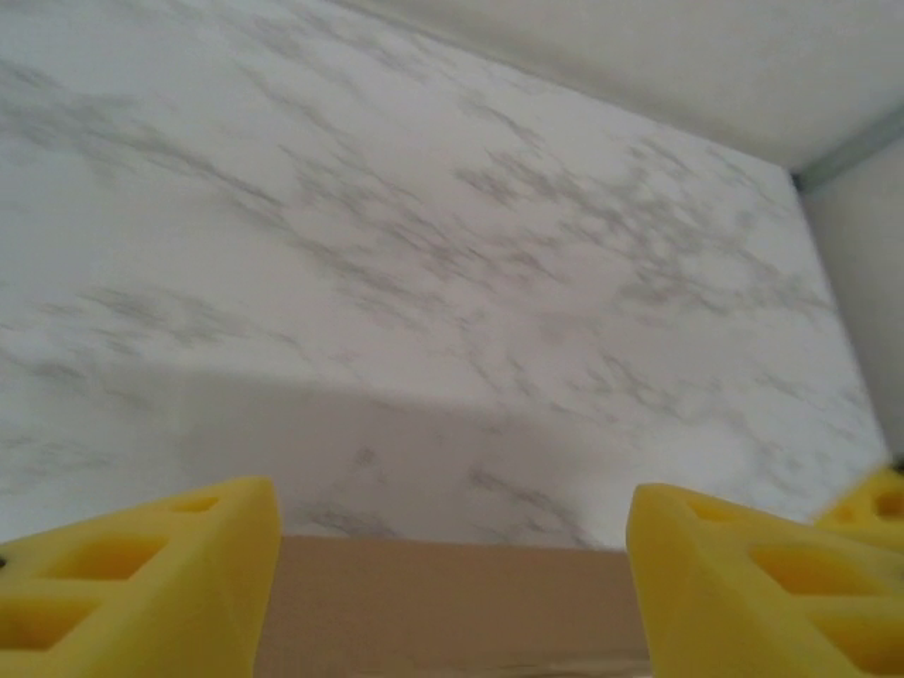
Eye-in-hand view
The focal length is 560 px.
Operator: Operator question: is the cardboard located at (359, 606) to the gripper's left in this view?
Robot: yes
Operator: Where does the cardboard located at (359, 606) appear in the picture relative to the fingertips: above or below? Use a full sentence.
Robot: In the picture, the cardboard located at (359, 606) is below the fingertips.
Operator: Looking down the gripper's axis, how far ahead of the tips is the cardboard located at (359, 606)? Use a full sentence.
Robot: Moving straight along its axis, the tool tip reaches the level of the cardboard located at (359, 606) after 0.044 metres.
